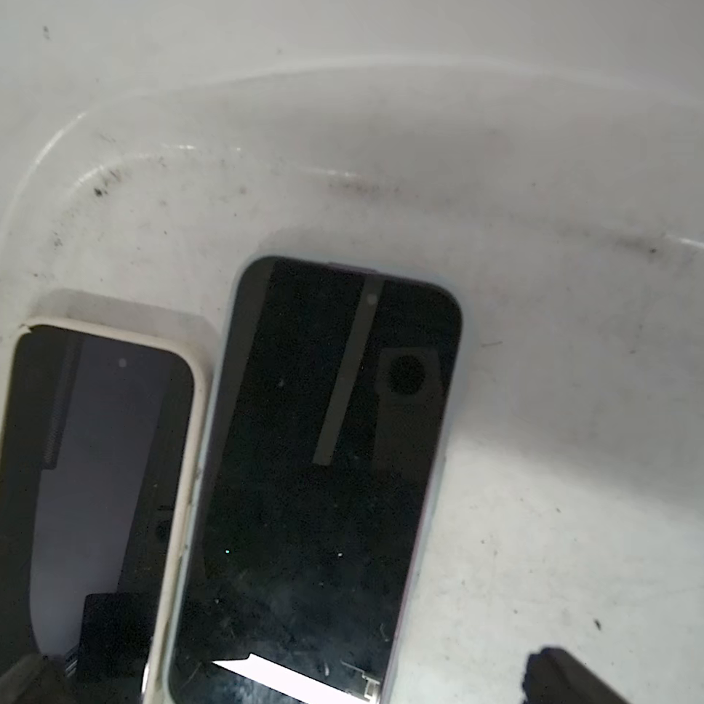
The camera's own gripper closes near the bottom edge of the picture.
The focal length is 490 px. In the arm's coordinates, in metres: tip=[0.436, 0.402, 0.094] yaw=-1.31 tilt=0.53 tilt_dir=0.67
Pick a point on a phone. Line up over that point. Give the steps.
Phone: at (334, 383)
Going straight down, the gripper lands at: (338, 571)
Offset right in the picture ≈ -0.001 m
Offset up in the picture ≈ 0.057 m
Picture right, in the arm's axes = (cos(yaw), sin(yaw)) = (cos(-1.31), sin(-1.31)) = (0.258, -0.966)
Picture up, in the arm's axes = (-sin(yaw), cos(yaw)) = (0.966, 0.258)
Move = offset right * picture right + offset up * picture up = -0.001 * (0.258, -0.966) + 0.057 * (0.966, 0.258) = (0.055, 0.016) m
Target = tip + move = (0.436, 0.402) + (0.055, 0.016) = (0.491, 0.418) m
Length of the move = sqrt(0.055^2 + 0.016^2) = 0.057 m
Lined up before moving (within 0.02 m)? 0.057 >= 0.02, so no
